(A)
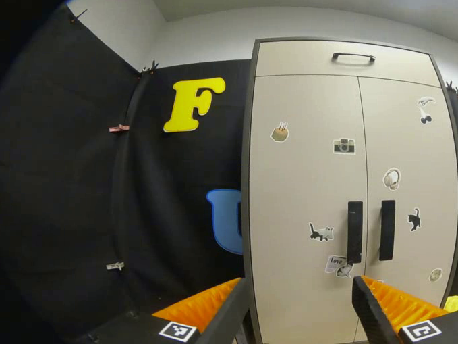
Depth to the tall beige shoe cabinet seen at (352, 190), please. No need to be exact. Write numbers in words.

Sixteen inches

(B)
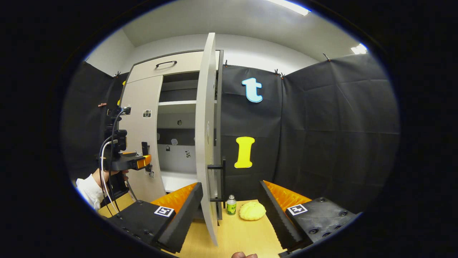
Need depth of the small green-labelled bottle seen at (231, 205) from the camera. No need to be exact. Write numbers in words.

Twenty-two inches

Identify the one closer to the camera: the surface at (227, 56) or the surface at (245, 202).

The surface at (245, 202)

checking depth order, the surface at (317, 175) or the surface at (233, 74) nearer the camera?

The surface at (317, 175)

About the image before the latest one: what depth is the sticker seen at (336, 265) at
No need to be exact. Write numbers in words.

Fifteen inches

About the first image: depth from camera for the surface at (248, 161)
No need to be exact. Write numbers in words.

Nineteen inches

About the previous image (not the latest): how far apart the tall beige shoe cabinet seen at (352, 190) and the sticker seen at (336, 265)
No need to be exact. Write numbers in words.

Eight inches

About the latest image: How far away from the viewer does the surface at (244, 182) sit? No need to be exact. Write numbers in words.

Thirty-six inches

